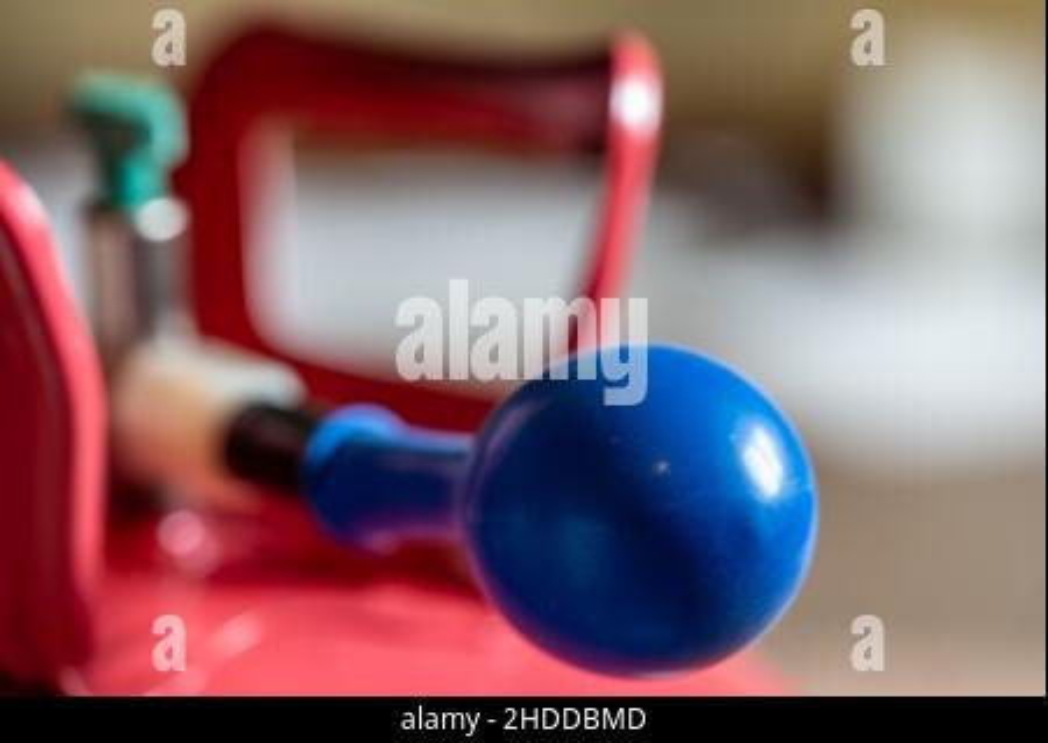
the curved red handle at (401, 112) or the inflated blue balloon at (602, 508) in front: The inflated blue balloon.
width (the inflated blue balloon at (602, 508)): 5.3cm.
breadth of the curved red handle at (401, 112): 11.8cm.
